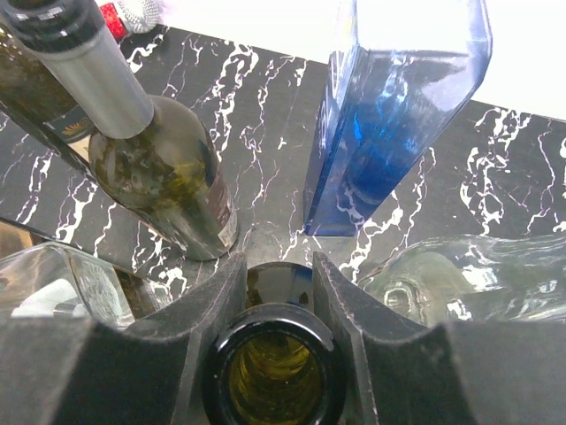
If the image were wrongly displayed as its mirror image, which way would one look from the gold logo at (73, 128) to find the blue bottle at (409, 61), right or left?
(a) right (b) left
(b)
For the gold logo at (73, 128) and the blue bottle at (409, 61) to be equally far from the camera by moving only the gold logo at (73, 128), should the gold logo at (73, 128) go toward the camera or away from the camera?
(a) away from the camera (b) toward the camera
(b)
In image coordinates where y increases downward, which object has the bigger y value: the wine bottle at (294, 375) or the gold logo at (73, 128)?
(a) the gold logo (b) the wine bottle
(b)
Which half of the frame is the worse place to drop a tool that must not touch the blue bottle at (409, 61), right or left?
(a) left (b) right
(b)
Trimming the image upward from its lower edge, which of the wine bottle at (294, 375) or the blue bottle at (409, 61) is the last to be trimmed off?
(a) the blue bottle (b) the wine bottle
(a)
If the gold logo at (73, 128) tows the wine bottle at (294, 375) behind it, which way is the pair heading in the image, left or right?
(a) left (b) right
(a)
